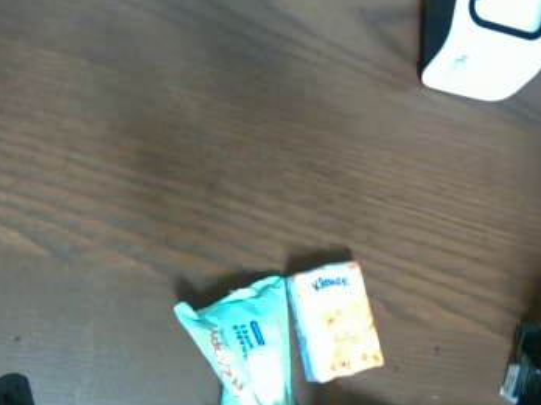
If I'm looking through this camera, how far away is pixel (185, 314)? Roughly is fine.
About 31 cm.
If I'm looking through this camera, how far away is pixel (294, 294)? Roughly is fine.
About 34 cm.
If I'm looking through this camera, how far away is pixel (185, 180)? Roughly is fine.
About 36 cm.
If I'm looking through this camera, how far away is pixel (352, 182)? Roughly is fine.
About 40 cm.
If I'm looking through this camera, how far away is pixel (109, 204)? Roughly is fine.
About 34 cm.
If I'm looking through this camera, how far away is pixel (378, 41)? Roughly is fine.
About 44 cm.
